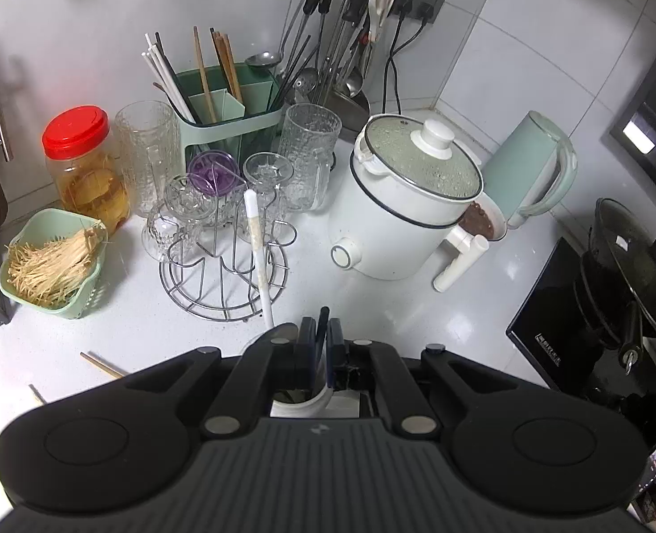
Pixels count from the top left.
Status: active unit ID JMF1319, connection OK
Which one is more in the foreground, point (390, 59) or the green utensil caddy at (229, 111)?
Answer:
green utensil caddy at (229, 111)
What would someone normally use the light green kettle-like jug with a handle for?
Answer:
It is normally used for heating or pouring water.
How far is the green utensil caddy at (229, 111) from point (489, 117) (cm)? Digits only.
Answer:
79.7
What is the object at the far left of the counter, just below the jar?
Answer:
It is a small light green basket filled with thin, straw-coloured strands.
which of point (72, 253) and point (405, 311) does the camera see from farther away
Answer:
point (405, 311)
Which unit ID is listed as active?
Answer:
Unit ID JMF1319.
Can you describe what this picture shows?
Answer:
A black robotic gripper hovers over a white kitchen counter holding a white electric pot, drinking glasses on a wire rack, utensils in a green holder, a jar with a red lid and a black cooktop.
